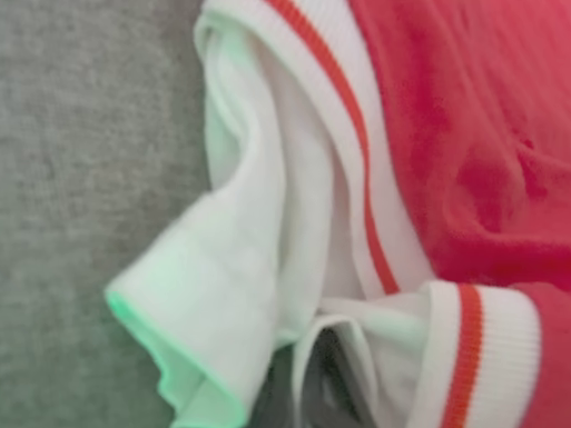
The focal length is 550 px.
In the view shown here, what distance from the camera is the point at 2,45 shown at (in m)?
0.069

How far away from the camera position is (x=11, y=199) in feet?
0.215

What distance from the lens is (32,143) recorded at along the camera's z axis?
2.72 inches

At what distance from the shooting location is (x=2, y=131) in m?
0.067

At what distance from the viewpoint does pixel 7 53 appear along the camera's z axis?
69mm
